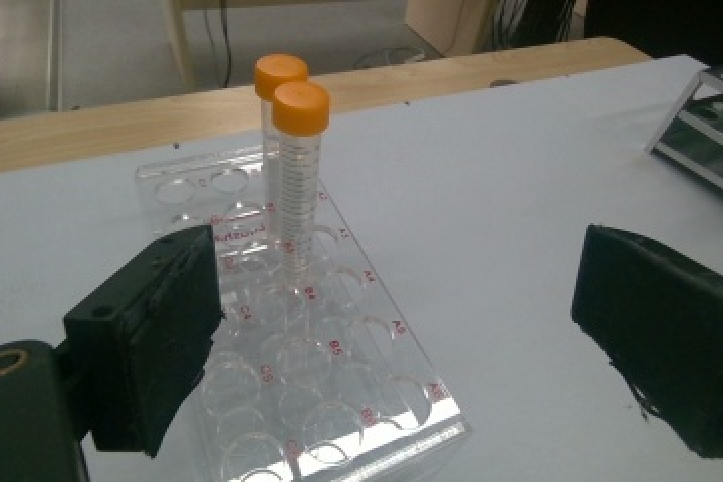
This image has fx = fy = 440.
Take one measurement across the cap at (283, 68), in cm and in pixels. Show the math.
True size ≈ 2.1 cm
Opposite edges: (256, 85), (299, 59)
Size in the image = √((299 - 256)² + (85 - 59)²) = 50 px
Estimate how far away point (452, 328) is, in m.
0.239
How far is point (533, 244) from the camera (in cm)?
28.9
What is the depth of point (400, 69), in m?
0.480
